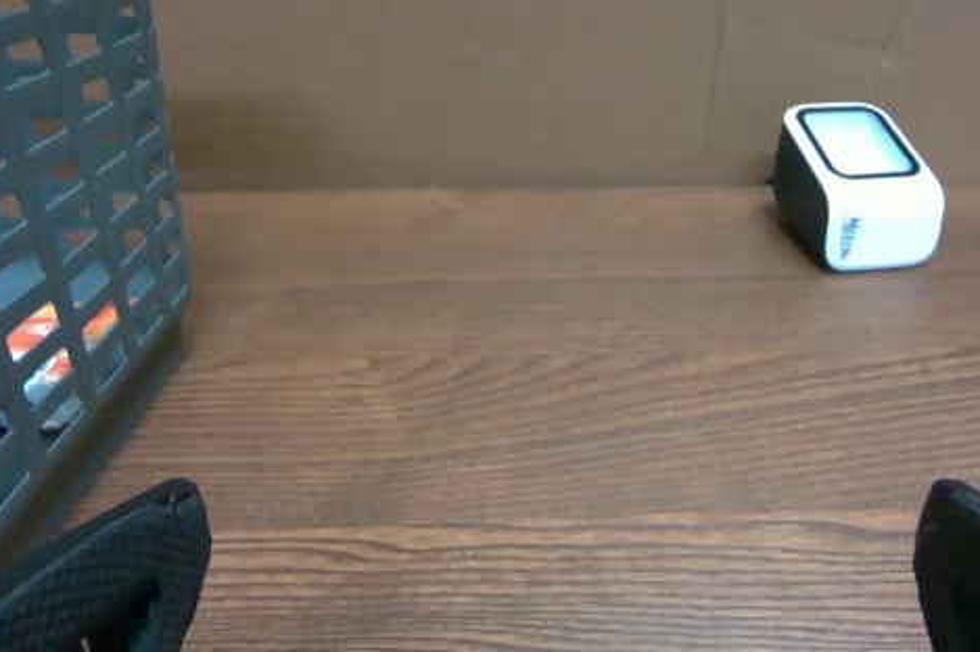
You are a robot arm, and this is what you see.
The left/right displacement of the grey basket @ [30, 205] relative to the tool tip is 7.2 inches left.
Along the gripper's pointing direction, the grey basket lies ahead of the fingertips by 6.0 inches.
